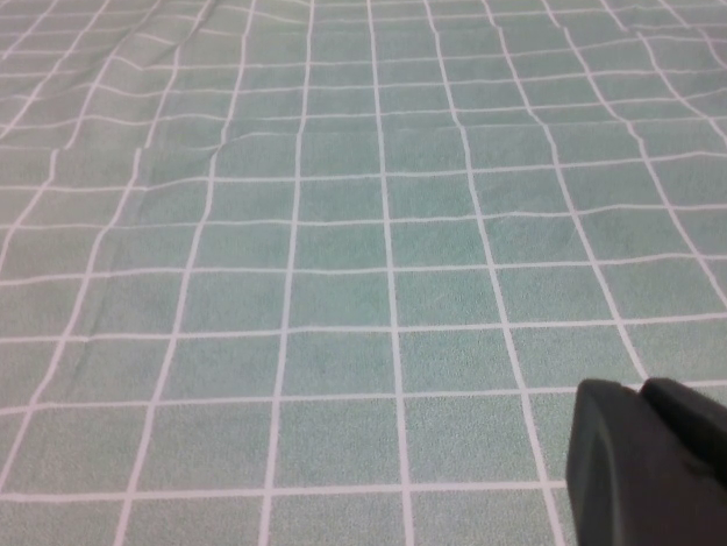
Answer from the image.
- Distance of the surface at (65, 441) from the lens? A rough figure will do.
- The picture puts the surface at (65, 441) at a depth of 264 mm.
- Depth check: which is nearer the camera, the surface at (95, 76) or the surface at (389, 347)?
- The surface at (95, 76) and the surface at (389, 347) differ in depth, and the closer of them is the surface at (389, 347).
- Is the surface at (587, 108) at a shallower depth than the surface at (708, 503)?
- No
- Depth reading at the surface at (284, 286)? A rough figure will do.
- Relative to the camera, the surface at (284, 286) sits at a depth of 326 mm.
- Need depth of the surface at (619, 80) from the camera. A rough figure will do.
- The camera is separated from the surface at (619, 80) by 468 mm.
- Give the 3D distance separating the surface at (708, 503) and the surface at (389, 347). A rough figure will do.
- Straight-line distance, the surface at (708, 503) to the surface at (389, 347): 224 mm.
